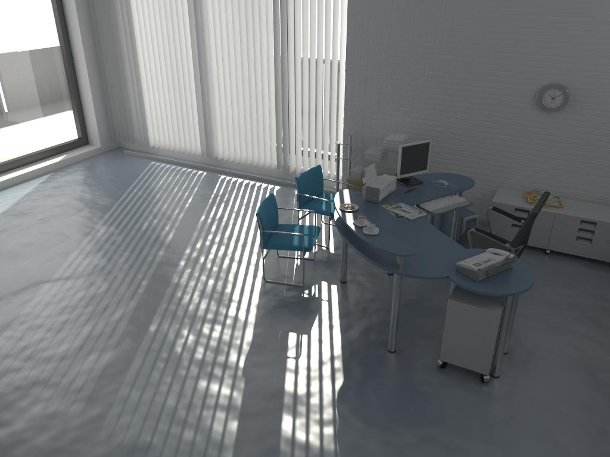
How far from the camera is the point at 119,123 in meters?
8.37

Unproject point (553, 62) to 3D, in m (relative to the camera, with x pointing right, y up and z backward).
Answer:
(2.43, 1.63, -5.17)

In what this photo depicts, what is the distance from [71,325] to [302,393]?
6.81 feet

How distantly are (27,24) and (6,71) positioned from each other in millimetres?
736

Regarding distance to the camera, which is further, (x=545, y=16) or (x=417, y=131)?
(x=417, y=131)

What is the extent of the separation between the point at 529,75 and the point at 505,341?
2.97m

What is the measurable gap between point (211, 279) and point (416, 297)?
1921 millimetres

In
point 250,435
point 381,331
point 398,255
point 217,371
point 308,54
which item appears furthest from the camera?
point 308,54

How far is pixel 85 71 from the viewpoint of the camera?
7971 millimetres

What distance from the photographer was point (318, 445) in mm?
3286

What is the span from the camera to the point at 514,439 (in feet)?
10.9

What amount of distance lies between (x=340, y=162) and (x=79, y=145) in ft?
14.4

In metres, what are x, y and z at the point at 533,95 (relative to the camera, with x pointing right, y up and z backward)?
(2.32, 1.35, -5.37)

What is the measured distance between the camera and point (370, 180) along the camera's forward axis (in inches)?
193

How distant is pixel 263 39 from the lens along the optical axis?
21.9 ft

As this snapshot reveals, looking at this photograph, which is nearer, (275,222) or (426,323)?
(426,323)

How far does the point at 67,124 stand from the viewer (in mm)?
8235

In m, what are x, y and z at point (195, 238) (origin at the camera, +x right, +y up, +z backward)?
(-1.20, -0.11, -5.82)

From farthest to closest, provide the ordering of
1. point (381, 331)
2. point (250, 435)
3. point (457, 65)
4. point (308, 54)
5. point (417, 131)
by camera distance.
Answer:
point (308, 54)
point (417, 131)
point (457, 65)
point (381, 331)
point (250, 435)

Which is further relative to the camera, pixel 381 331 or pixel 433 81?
pixel 433 81

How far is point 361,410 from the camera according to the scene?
3549 millimetres

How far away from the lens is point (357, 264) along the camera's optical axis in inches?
209

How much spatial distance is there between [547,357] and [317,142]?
389 cm
